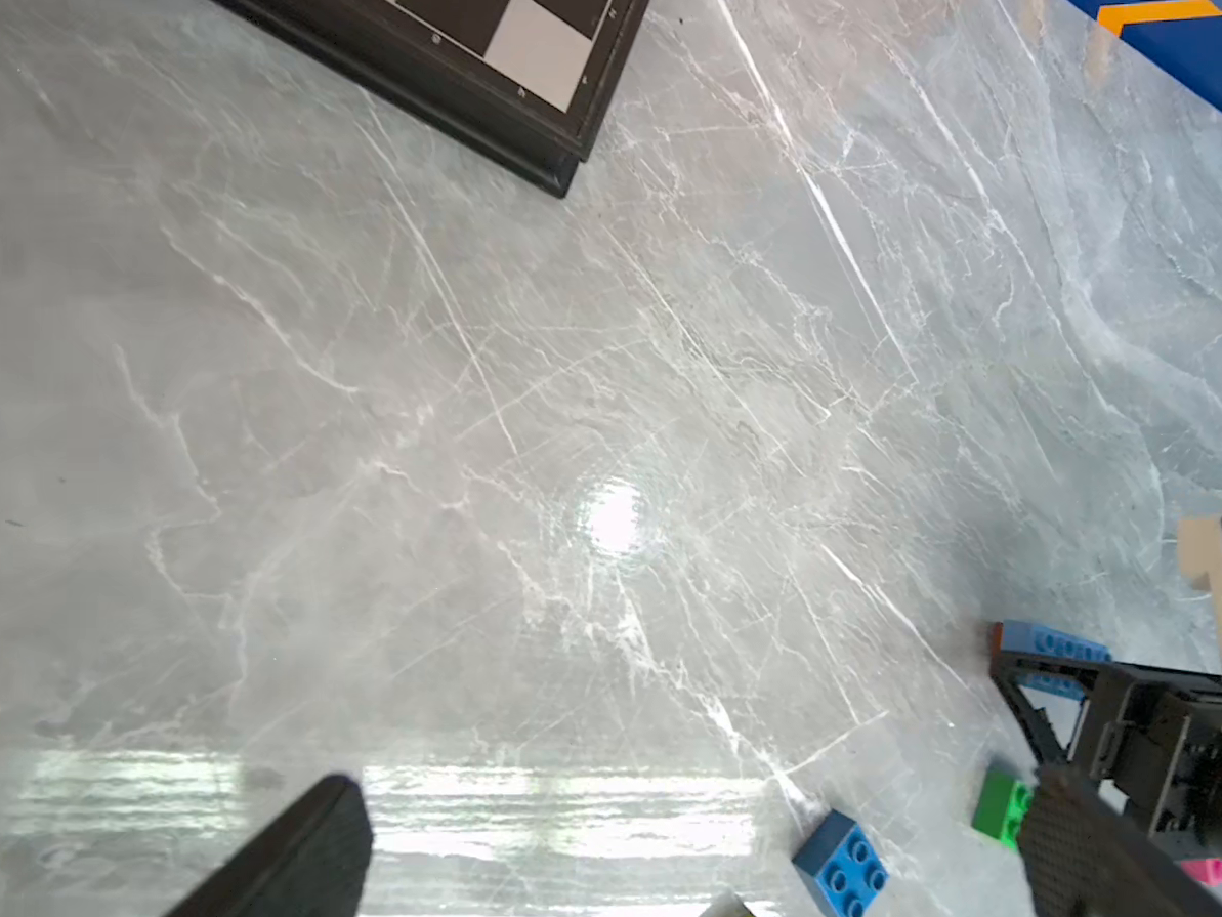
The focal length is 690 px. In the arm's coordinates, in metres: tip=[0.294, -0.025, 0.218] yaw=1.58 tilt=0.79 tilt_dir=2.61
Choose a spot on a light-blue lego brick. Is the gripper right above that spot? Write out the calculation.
Light-blue lego brick: pixel (841, 868)
Spot straight below the gripper: (461, 644)
Offset right in the picture ~ 0.169 m
Offset up in the picture ~ -0.100 m
Picture right, in the arm's axes = (cos(yaw), sin(yaw)) = (cos(1.58), sin(1.58)) = (-0.009, 1.000)
Picture up, in the arm's axes = (-sin(yaw), cos(yaw)) = (-1.000, -0.009)
Move = offset right * picture right + offset up * picture up = 0.169 * (-0.009, 1.000) + (-0.100) * (-1.000, -0.009) = (0.098, 0.170) m
Target = tip + move = (0.294, -0.025) + (0.098, 0.170) = (0.392, 0.145) m
Length of the move = sqrt(0.098**2 + 0.170**2) = 0.196 m
Lined up (within 0.02 m)? 0.196 >= 0.02, so no
